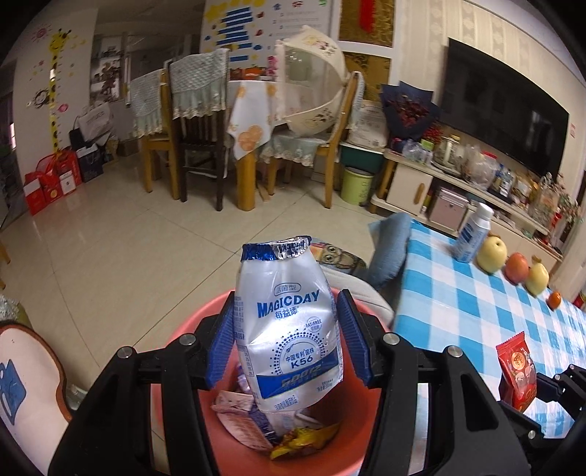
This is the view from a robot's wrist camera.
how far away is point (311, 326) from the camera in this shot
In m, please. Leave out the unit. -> 0.101
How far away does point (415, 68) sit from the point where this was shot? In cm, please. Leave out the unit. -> 105.3
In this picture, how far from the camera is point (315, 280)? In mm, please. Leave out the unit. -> 109
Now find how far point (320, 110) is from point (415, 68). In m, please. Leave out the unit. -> 0.900
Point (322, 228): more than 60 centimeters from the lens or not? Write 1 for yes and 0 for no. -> 1
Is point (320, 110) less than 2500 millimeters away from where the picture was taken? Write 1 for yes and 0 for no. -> 1
